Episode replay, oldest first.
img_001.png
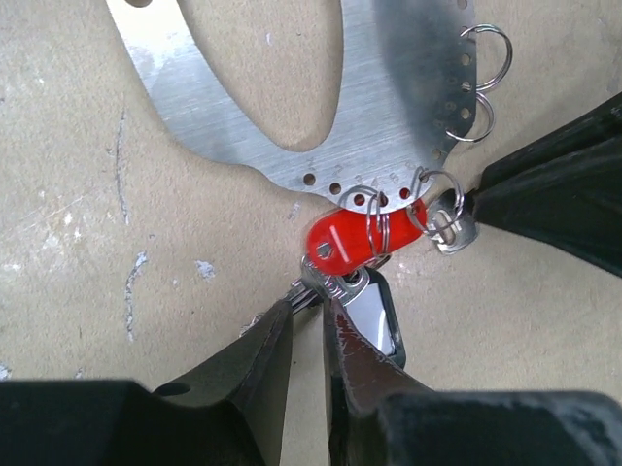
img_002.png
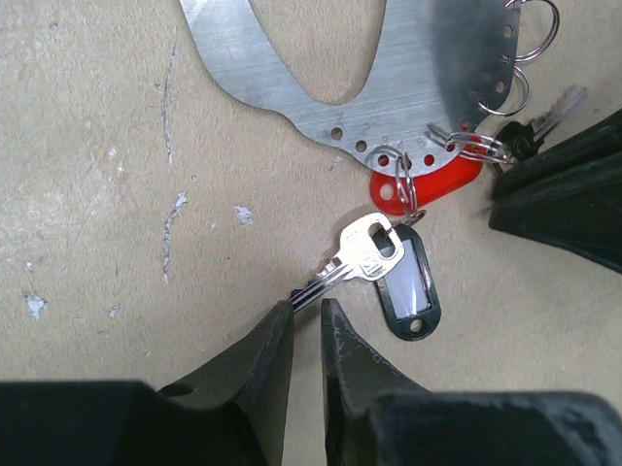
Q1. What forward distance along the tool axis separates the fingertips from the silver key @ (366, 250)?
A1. Around 0.7 in

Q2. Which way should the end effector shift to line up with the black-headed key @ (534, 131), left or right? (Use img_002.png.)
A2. Right

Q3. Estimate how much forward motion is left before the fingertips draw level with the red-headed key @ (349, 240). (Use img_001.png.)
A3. Around 0.8 in

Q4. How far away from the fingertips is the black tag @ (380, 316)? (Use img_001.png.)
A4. Around 1.2 in

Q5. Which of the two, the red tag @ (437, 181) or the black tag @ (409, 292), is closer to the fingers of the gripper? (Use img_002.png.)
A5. The black tag

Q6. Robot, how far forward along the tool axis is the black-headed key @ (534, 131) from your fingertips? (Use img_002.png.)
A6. Around 2.5 in

